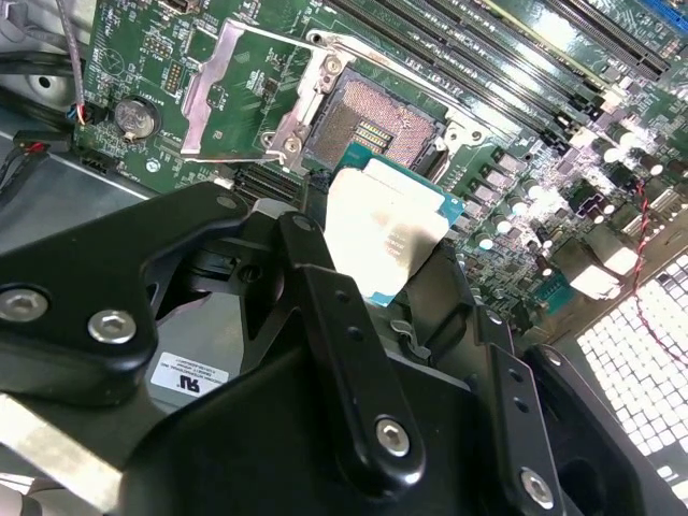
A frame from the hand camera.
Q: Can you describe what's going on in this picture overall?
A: A black robotic gripper is holding a processor chip with a shiny metal top close to an open socket on a green motherboard. The board sits inside a metal computer case, with memory slots, a coin battery and a raised metal bracket around the socket. A perforated metal panel and some loose wires can be seen toward the edges.
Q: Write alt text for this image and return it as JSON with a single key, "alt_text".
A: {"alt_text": "Black robot gripper holding a computer processor near an open socket on a green motherboard inside a metal case"}
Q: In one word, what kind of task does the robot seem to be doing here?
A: Assembly
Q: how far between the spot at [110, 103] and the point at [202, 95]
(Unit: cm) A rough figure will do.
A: Around 9 cm, point to point.
